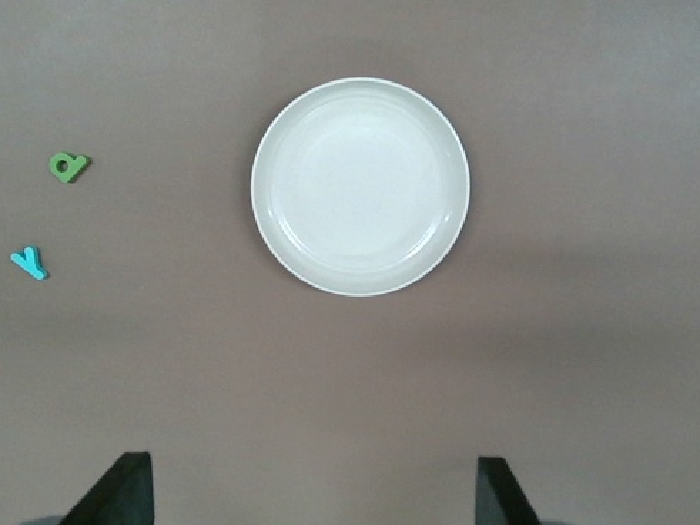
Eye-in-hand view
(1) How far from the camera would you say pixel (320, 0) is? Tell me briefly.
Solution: The distance between the lens and pixel (320, 0) is 19.0 inches.
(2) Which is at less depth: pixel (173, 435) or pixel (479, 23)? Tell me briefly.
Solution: Of pixel (173, 435) and pixel (479, 23), the shallower in depth is pixel (479, 23).
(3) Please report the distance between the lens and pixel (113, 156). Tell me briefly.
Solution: From the lens, pixel (113, 156) is about 20.2 inches away.
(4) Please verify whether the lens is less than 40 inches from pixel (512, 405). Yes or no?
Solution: yes
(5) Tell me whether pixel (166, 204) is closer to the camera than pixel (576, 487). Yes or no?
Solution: yes
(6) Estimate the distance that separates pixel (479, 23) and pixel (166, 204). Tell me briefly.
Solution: The Euclidean distance from pixel (479, 23) to pixel (166, 204) measures 13.1 inches.
